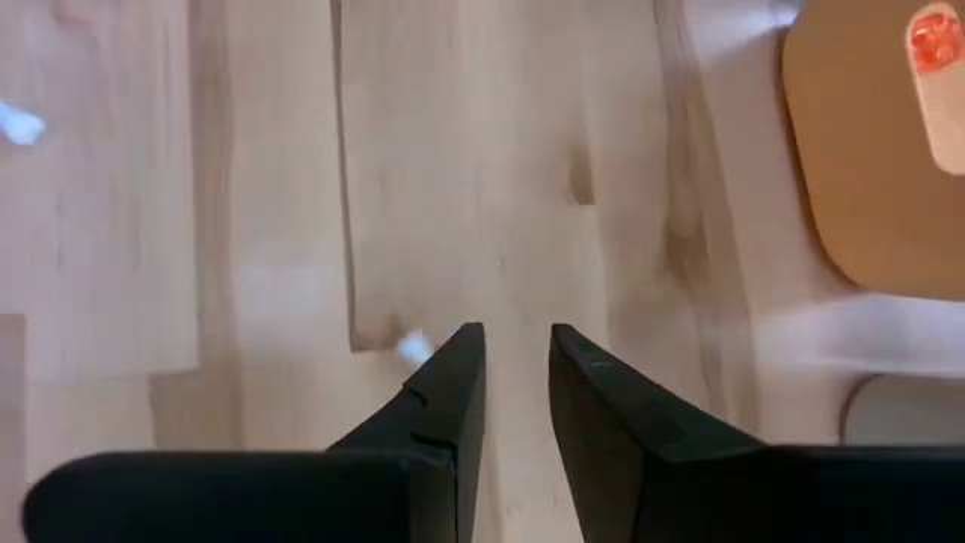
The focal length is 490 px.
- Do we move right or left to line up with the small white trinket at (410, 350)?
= left
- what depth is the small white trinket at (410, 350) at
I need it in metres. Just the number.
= 0.156
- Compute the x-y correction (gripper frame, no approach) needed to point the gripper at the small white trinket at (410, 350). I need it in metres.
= left 0.032, down 0.024
